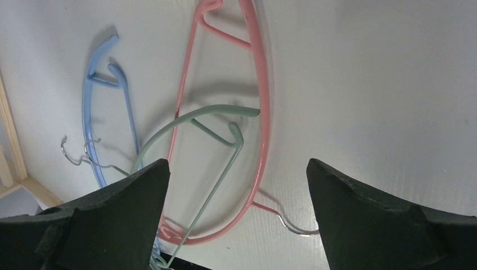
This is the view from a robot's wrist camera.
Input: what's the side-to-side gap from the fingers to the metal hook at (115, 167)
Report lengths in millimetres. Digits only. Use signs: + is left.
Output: 194
